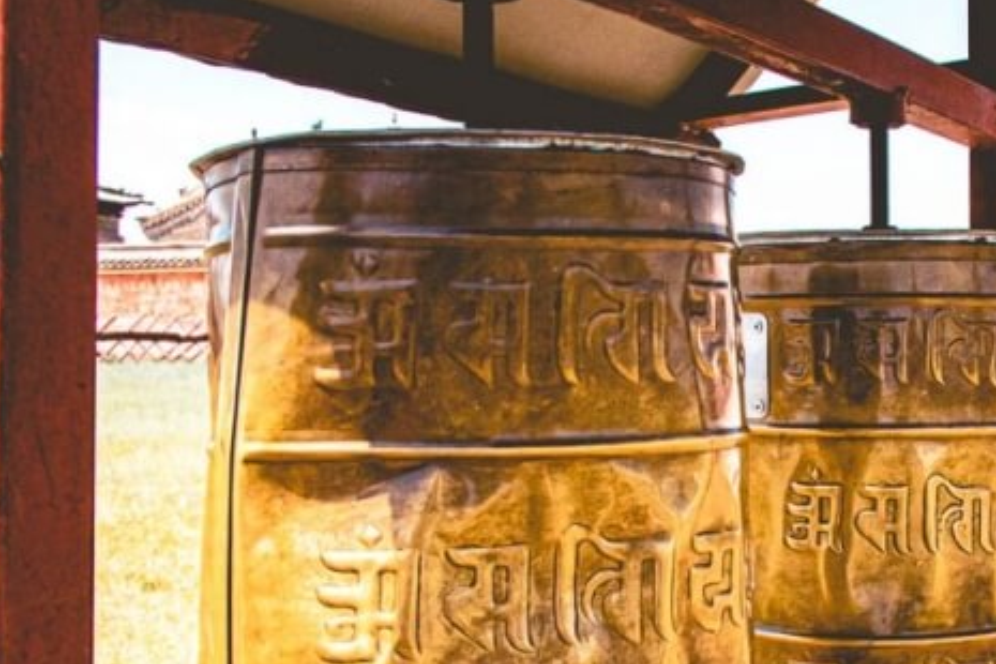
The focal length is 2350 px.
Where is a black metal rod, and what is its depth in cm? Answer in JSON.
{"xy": [879, 176], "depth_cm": 243.8}
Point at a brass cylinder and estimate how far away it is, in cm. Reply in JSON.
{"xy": [472, 613], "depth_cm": 191.6}
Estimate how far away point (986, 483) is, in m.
2.37
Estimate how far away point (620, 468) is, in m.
1.96
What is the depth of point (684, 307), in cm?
198.9
